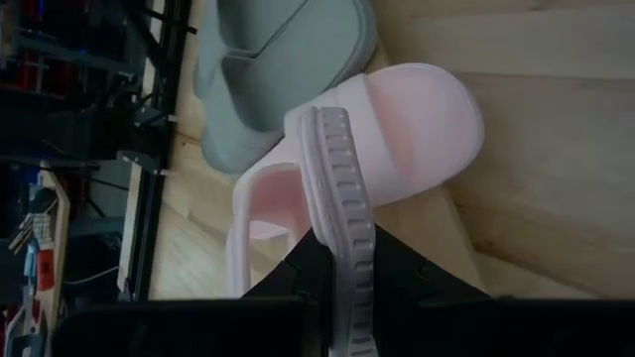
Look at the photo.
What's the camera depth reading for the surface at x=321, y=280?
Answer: About 0.065 m.
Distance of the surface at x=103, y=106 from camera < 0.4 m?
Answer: No.
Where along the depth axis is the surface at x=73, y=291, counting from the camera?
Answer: About 2.148 m.
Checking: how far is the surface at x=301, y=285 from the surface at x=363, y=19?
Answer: About 0.243 m.
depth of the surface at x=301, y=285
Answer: About 0.063 m.
